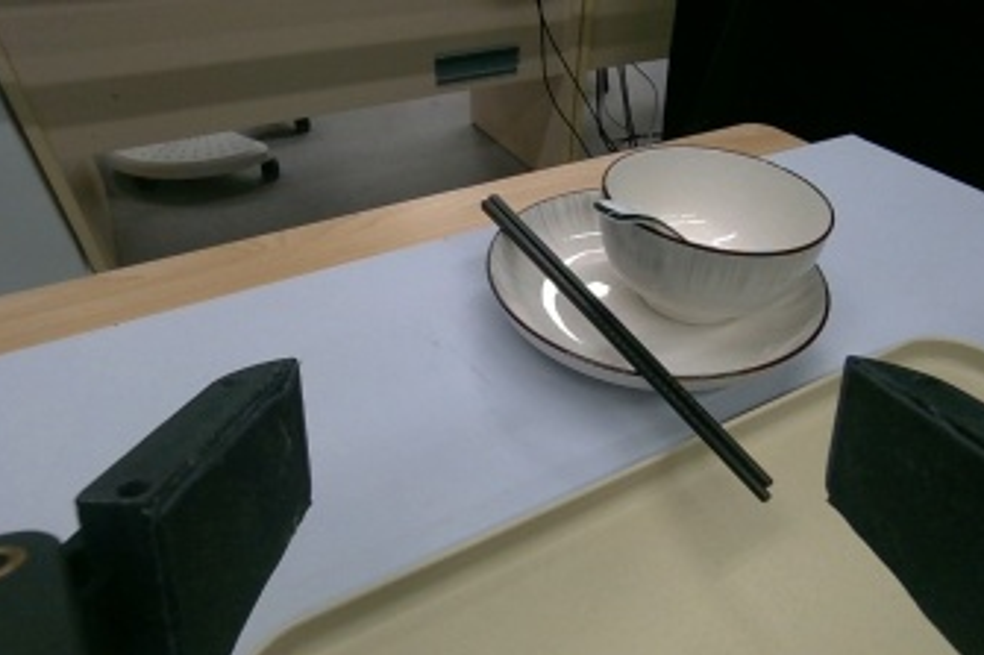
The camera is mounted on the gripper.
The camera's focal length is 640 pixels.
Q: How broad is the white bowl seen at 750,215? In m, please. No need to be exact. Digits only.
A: 0.11
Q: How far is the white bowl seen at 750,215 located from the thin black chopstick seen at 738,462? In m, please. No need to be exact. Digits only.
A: 0.18
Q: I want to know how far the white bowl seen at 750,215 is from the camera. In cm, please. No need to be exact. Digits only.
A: 36
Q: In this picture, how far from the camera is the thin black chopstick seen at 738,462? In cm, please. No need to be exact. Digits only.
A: 24
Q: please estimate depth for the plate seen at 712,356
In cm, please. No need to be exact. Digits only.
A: 32
